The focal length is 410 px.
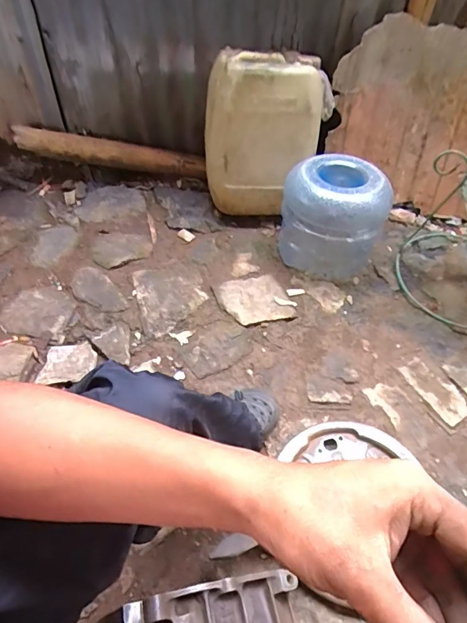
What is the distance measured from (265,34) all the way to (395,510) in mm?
1232

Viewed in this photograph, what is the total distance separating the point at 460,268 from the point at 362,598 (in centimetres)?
113.7

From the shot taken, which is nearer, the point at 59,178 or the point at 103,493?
the point at 103,493

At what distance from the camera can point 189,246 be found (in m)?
1.14

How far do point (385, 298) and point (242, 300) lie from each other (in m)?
0.38

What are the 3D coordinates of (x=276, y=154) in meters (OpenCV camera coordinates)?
(0.112, -0.408, 1.068)

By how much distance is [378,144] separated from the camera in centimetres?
119.7

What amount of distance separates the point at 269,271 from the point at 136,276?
346 mm

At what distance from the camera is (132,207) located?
117.5cm

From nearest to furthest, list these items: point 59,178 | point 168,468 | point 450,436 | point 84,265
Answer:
point 168,468 < point 450,436 < point 84,265 < point 59,178

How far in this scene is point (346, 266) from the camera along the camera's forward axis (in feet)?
3.54

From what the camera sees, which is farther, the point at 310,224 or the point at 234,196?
the point at 234,196

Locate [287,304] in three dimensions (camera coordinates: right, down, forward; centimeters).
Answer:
(13.4, -1.7, 103.3)

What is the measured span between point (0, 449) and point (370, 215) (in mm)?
872

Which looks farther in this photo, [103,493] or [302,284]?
[302,284]

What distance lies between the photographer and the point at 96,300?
991mm

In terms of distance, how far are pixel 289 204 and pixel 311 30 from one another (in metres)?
0.50

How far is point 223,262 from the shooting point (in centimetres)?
109.9

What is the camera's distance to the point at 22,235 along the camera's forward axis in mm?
1070

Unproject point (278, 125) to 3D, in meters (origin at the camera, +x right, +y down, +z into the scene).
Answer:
(0.112, -0.458, 1.013)

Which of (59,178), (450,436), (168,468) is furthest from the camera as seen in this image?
(59,178)

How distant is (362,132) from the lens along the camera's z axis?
1.18 m

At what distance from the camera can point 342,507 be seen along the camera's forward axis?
0.21m
